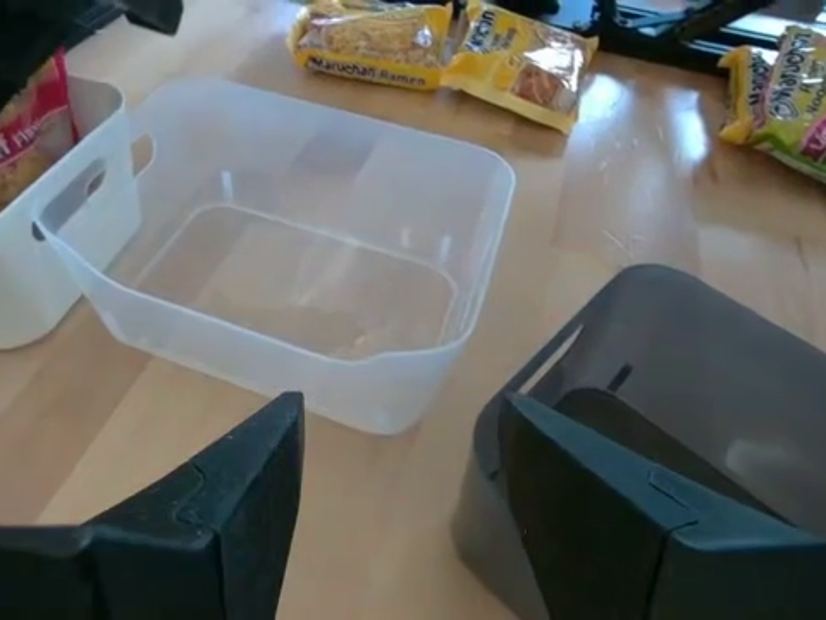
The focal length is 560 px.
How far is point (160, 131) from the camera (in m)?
0.31
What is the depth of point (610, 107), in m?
0.47
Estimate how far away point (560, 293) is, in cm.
33.7
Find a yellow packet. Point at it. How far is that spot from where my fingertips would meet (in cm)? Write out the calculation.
Where the fingertips would meet: pixel (399, 413), depth ≈ 11.0 cm
Yellow packet: pixel (370, 42), depth ≈ 45.5 cm
Forward = object depth - fingertip depth = 45.5 - 11.0 = 34.5 cm
Right of the fingertips ≈ 0.9 cm
Down from the fingertips ≈ -24.3 cm
Total distance = √(forward² + right² + down²) = √(34.5² + 0.9² + (-24.3)²) = 42.2 cm
